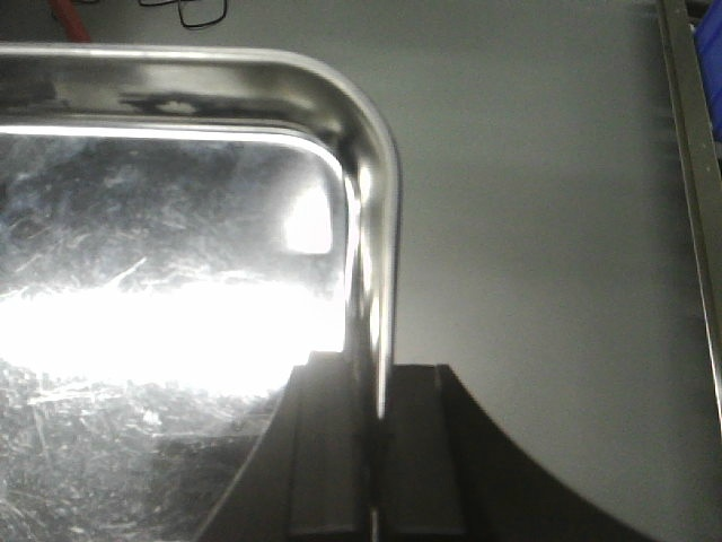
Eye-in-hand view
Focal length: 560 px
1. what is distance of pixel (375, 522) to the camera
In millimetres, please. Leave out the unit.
76
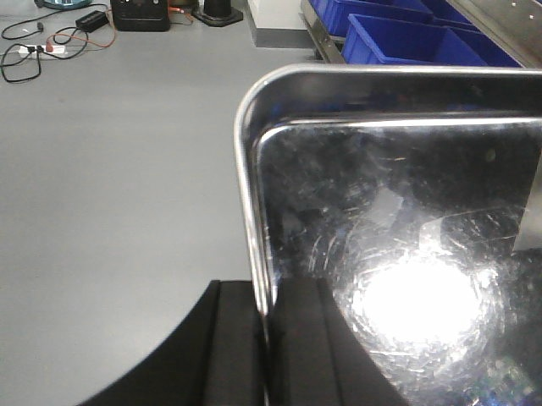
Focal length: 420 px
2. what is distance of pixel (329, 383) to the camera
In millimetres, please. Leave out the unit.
76
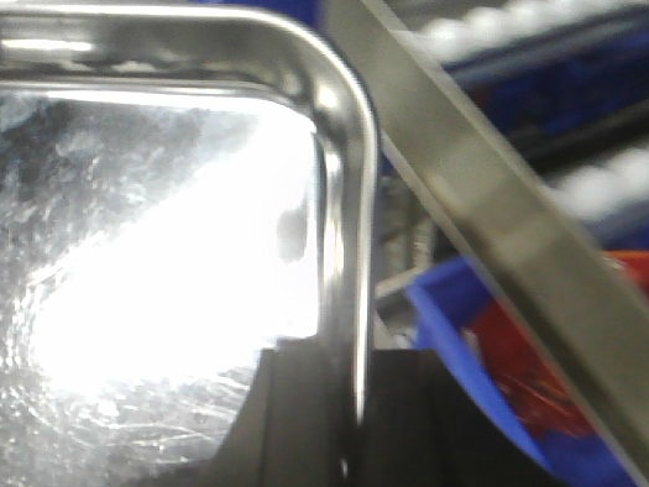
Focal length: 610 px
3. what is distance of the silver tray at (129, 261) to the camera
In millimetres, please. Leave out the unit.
154
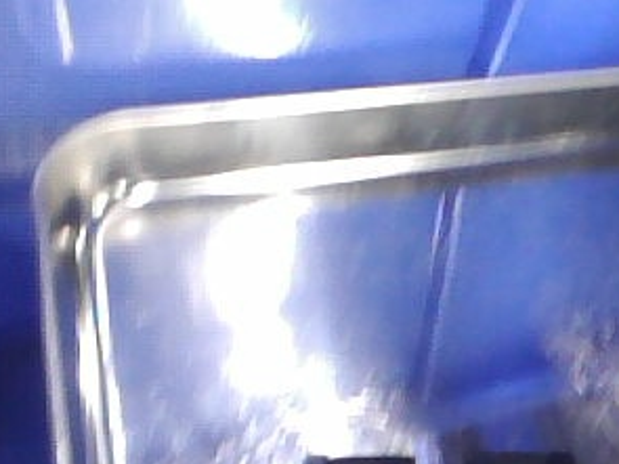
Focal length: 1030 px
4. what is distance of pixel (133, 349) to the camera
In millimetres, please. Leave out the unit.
292
